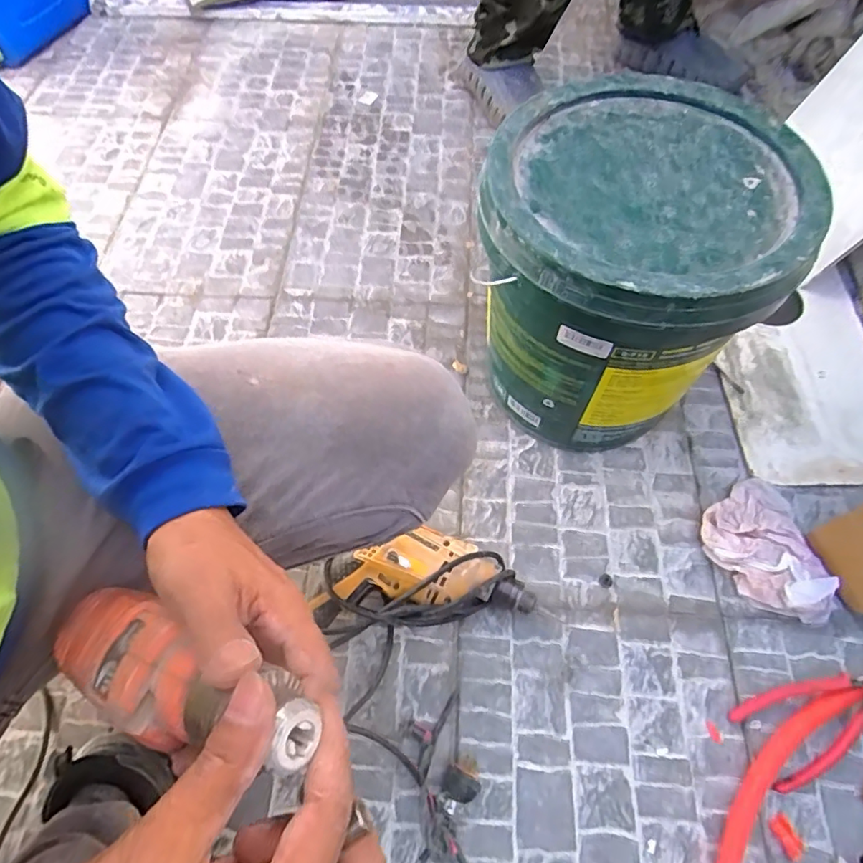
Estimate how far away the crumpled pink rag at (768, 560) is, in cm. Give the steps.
Opposite edges: (722, 499), (826, 621)
Actual size ≈ 18.8 cm
Size in the image = √((826 − 722)² + (621 − 499)²) = 160 px
Focal length ≈ 550 px
Distance = focal length × actual size / size in the image = 550 × 18.8 / 160 = 64.6 cm
